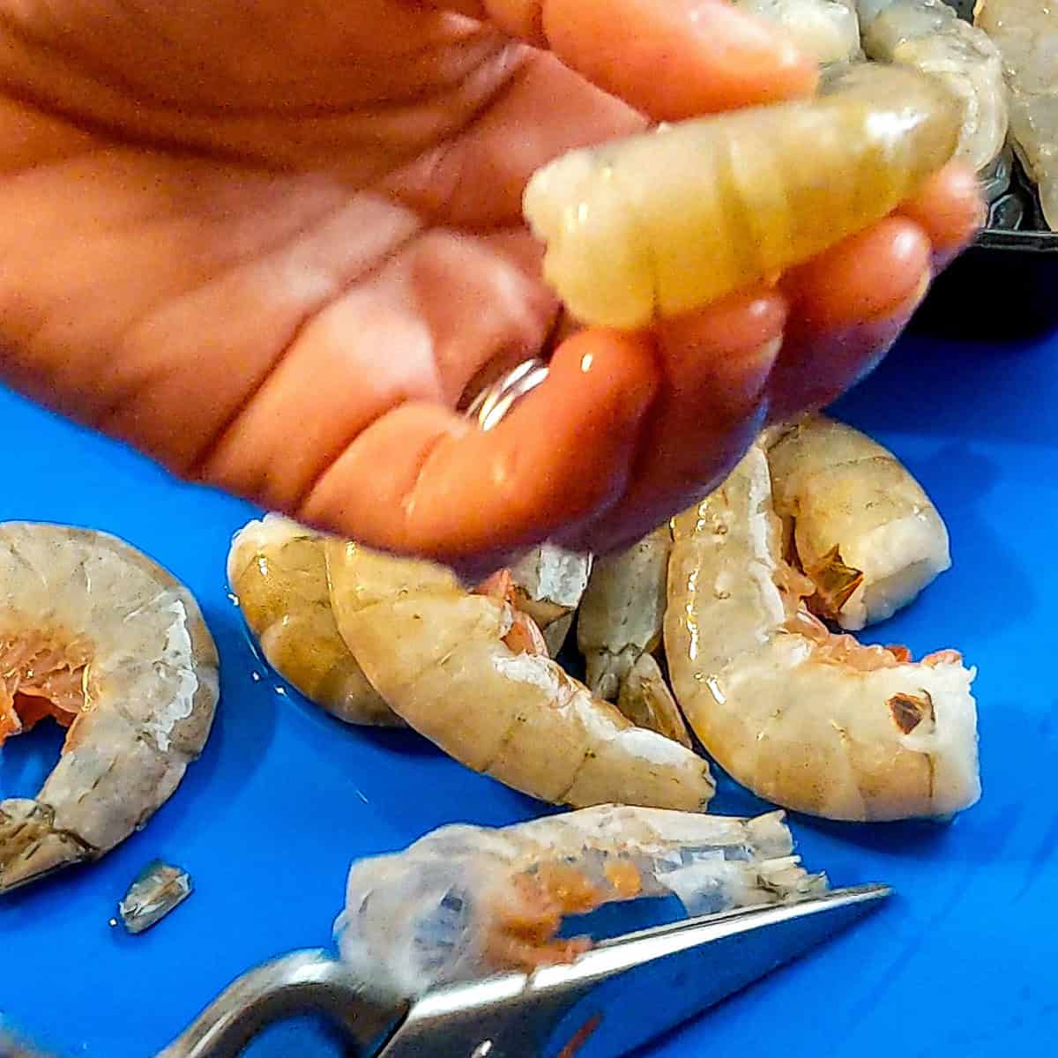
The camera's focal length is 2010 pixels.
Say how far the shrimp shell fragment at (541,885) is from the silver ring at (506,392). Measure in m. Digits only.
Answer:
0.101
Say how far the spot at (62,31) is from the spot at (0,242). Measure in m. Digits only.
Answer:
0.031
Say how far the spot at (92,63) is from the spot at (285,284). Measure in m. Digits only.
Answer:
0.042
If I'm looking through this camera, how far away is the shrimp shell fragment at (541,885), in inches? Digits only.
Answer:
13.9
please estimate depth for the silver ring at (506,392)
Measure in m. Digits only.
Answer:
0.295
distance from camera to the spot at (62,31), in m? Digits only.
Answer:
0.285
